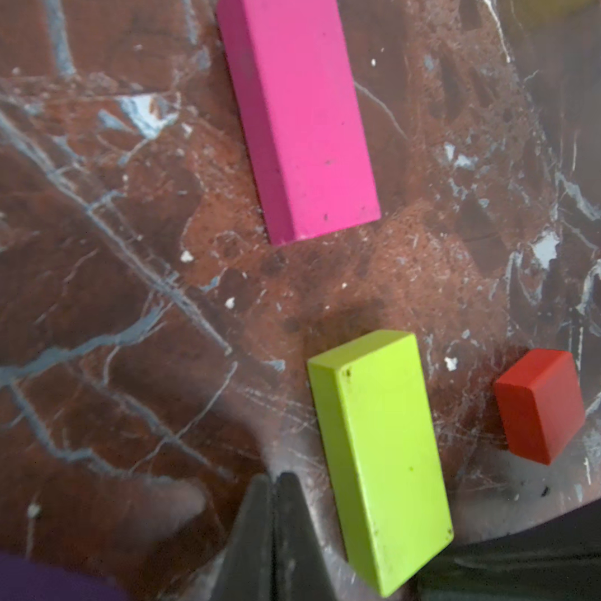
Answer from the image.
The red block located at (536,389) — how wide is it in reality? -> 0.033 metres
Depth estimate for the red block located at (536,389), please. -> 0.136 metres
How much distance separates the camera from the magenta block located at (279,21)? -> 0.089 metres
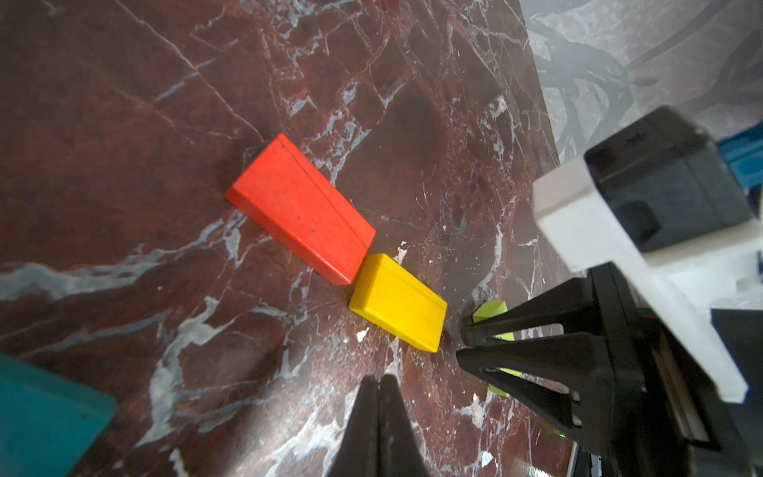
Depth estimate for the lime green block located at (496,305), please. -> 0.212 metres
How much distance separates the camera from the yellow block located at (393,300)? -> 0.136 metres
